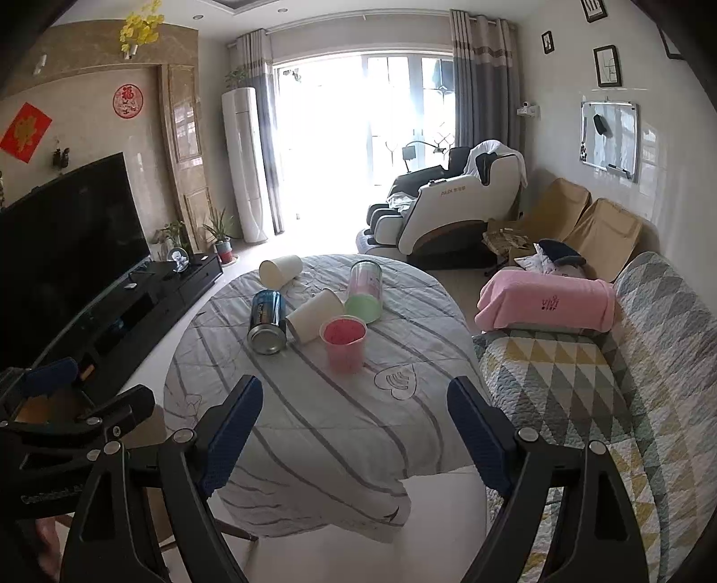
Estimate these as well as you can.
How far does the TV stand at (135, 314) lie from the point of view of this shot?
54.6in

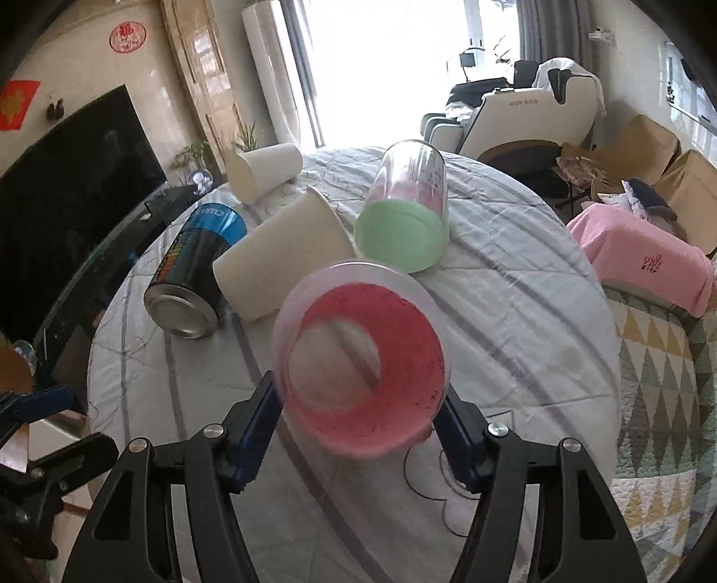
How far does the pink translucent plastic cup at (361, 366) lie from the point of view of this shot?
6.4in

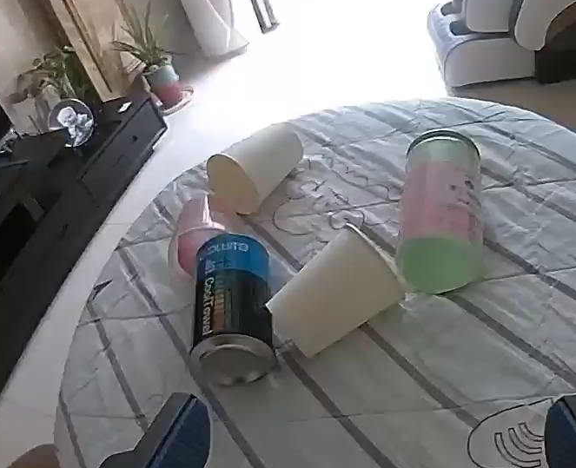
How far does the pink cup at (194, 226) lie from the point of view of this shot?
19.4in

